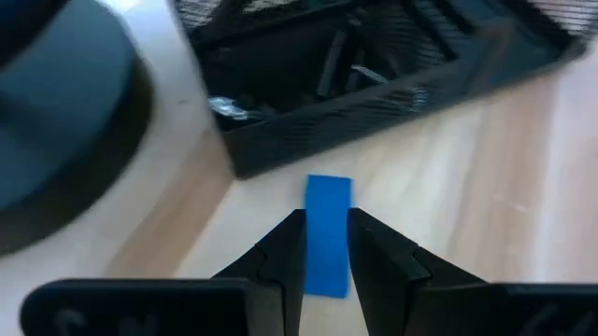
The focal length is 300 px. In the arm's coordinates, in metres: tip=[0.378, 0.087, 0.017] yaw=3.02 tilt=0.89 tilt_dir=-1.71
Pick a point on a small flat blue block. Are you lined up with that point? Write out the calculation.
Small flat blue block: pixel (328, 232)
Where the gripper would land if it went straight down: (325, 238)
Gap right in the picture ~ 0.002 m
Gap up in the picture ~ 0.003 m
Picture right, in the arm's axes = (cos(yaw), sin(yaw)) = (cos(3.02), sin(3.02)) = (-0.993, 0.121)
Picture up, in the arm's axes = (-sin(yaw), cos(yaw)) = (-0.121, -0.993)
Move = gap right * picture right + gap up * picture up = 0.002 * (-0.993, 0.121) + 0.003 * (-0.121, -0.993) = (-0.002, -0.003) m
Goal = tip + move = (0.378, 0.087) + (-0.002, -0.003) = (0.376, 0.084) m
Length of the move = sqrt((-0.002)**2 + (-0.003)**2) = 0.004 m
Lined up (within 0.02 m)? 0.004 < 0.02, so yes
